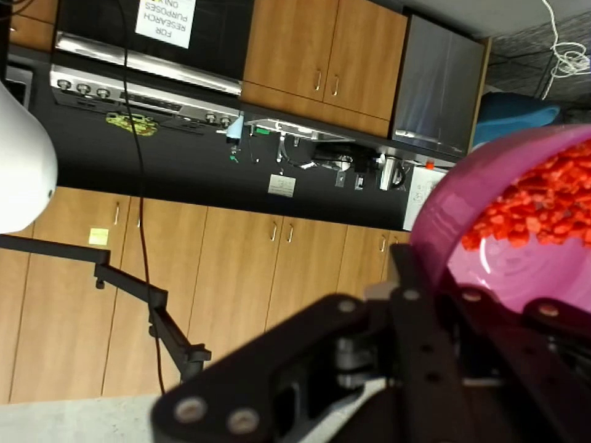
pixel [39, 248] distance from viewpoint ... 0.94 m
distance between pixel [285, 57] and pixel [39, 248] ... 1.39 m
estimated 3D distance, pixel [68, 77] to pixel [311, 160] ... 1.28 m
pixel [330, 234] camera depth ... 2.55 m
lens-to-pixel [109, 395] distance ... 2.11 m
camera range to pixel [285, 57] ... 1.99 m
